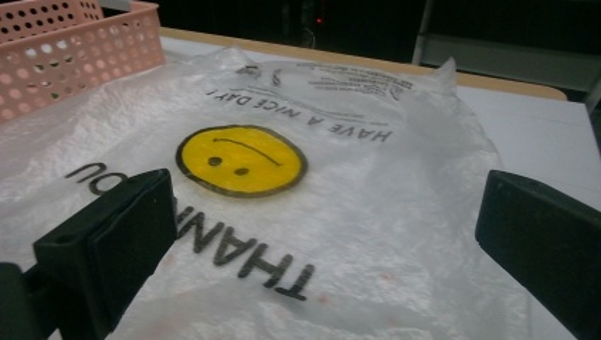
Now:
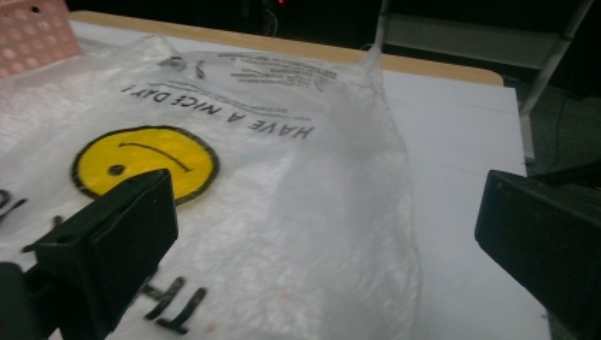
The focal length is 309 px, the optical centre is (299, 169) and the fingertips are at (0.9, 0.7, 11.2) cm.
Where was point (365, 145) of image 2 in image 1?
[451, 147]
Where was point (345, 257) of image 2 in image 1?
[444, 244]
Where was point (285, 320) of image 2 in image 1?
[394, 296]
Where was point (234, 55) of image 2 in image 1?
[313, 65]
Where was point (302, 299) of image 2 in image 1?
[407, 279]
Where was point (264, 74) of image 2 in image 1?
[342, 82]
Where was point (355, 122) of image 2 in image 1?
[433, 128]
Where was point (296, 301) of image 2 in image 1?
[402, 280]
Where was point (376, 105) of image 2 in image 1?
[461, 111]
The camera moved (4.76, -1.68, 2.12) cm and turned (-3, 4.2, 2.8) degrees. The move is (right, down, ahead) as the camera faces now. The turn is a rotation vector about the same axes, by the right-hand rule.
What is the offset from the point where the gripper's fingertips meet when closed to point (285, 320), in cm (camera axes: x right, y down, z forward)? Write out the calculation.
Match in image 1: (394, 296)
Lens distortion: small
Corrected for the turn = (394, 296) rotated by (3, -4.2, -2.8) degrees = (374, 271)
Parallax in x = 374 − 285 = 89 px
Pixels from centre = 374 − 299 = 75 px
Depth = (focal length × move right − pixels from centre × move ahead) ÷ parallax = (309 × 4.76 − 75 × 2.12) ÷ 89 = (1470.84 − 159) ÷ 89 = 1311.84 ÷ 89 = 14.7 cm
Right of the camera = (x − centre x) × depth ÷ focal length = (285 − 299) × 14.7 ÷ 309 = -0.7 cm
Down from the camera = (y − centre y) × depth ÷ focal length = (320 − 169) × 14.7 ÷ 309 = 7.2 cm
From the fingertips = (right, down, depth) − fingertips = (-0.7, 7.2, 14.7) − (0.9, 0.7, 11.2) = (-1.6, 6.5, 3.5) cm
If I closed now, would that point be between the fingertips? no
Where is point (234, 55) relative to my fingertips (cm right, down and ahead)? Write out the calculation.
Match in image 1: (313, 65)
Lens distortion: small
Corrected for the turn = (313, 65) rotated by (3, -4.2, -2.8) degrees = (285, 47)
Parallax in x = 285 − 234 = 51 px
Pixels from centre = 285 − 299 = -14 px
Depth = (focal length × move right − pixels from centre × move ahead) ÷ parallax = (309 × 4.76 − (-14) × 2.12) ÷ 51 = (1470.84 − (-29.68)) ÷ 51 = 1500.52 ÷ 51 = 29.4 cm
Right of the camera = (x − centre x) × depth ÷ focal length = (234 − 299) × 29.4 ÷ 309 = -6.2 cm
Down from the camera = (y − centre y) × depth ÷ focal length = (55 − 169) × 29.4 ÷ 309 = -10.8 cm
From the fingertips = (right, down, depth) − fingertips = (-6.2, -10.8, 29.4) − (0.9, 0.7, 11.2) = (-7.1, -11.5, 18.2) cm
If I closed now, would that point be between the fingertips? no
